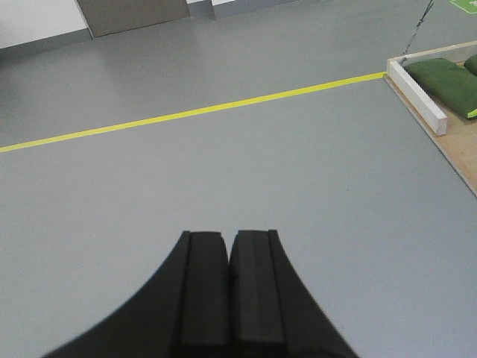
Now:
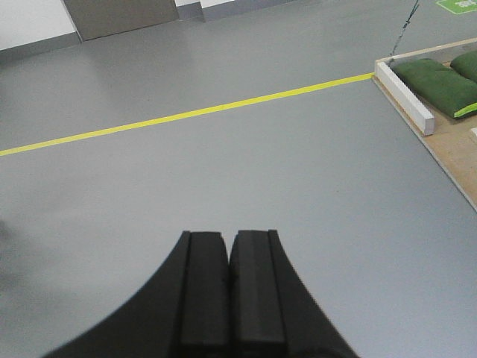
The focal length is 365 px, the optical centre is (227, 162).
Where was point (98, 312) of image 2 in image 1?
[107, 306]
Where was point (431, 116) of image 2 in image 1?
[444, 116]
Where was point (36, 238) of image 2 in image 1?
[47, 231]
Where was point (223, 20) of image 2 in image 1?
[234, 18]
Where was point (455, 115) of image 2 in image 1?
[469, 115]
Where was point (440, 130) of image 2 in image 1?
[452, 130]
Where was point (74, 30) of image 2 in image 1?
[86, 26]
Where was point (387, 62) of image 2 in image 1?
[399, 61]
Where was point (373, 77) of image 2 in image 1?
[385, 76]
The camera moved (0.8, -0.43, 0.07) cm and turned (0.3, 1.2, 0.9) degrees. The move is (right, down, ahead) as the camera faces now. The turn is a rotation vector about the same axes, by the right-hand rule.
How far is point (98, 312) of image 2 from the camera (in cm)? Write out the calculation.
Match in image 1: (107, 306)
Lens distortion: small
With the camera's turn undone = (107, 306) rotated by (-0.3, -1.2, -0.9) degrees = (101, 311)
Shift in x = 101 − 98 = 3 px, too small to triangulate
Depth by eye ≈ 110.6 cm
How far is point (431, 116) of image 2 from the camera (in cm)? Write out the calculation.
Match in image 1: (444, 116)
Lens distortion: small
With the camera's turn undone = (444, 116) rotated by (-0.3, -1.2, -0.9) degrees = (433, 115)
Shift in x = 433 − 431 = 2 px, too small to triangulate
Depth by eye ≈ 129.4 cm
